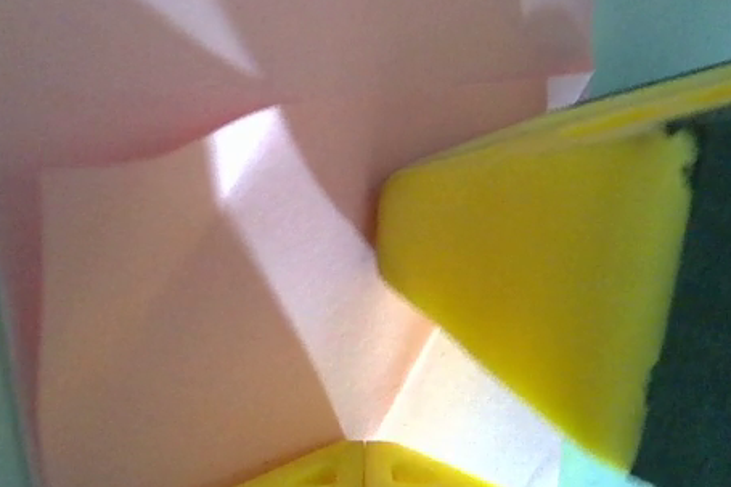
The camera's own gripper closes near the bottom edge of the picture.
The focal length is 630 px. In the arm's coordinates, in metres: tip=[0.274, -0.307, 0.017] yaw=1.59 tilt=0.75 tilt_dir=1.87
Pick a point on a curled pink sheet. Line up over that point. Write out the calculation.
Curled pink sheet: at (208, 330)
Where the gripper would land: (357, 473)
Error right in the picture ≈ -0.022 m
Error up in the picture ≈ 0.029 m
Picture right, in the arm's axes = (cos(yaw), sin(yaw)) = (cos(1.59), sin(1.59)) = (-0.019, 1.000)
Picture up, in the arm's axes = (-sin(yaw), cos(yaw)) = (-1.000, -0.019)
Move = error right × picture right + error up × picture up = -0.022 × (-0.019, 1.000) + 0.029 × (-1.000, -0.019) = (-0.029, -0.023) m
Target = tip + move = (0.274, -0.307) + (-0.029, -0.023) = (0.245, -0.330) m
Distance to move = √((-0.029)² + (-0.023)²) = 0.037 m
Already lined up (within 0.02 m)? 0.037 ≥ 0.02, so no
